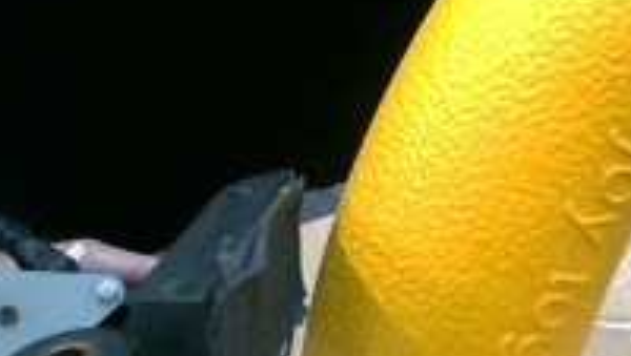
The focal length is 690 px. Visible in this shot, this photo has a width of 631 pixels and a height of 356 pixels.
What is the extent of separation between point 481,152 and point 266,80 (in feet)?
3.52

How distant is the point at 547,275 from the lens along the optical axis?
9.1cm

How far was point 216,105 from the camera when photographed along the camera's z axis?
1.17 meters

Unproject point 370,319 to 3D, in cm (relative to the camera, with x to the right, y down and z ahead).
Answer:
(0.9, 2.1, 10.2)

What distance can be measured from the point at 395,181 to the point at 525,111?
0.072 ft

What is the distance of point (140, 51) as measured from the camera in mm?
1106

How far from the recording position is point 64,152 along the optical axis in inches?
46.77

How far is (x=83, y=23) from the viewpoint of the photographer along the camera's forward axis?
42.17 inches

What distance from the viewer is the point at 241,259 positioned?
8.2 cm

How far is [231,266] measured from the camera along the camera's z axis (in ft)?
0.27

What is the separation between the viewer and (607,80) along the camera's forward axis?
0.09m

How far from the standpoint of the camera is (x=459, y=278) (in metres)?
0.09

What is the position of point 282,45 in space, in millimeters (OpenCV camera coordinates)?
(-47, -211, 1120)

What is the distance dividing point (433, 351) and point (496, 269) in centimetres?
1.5

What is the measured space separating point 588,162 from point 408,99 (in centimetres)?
2.8

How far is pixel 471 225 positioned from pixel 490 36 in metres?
0.03

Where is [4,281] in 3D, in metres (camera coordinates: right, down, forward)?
(-0.079, 0.027, 0.195)
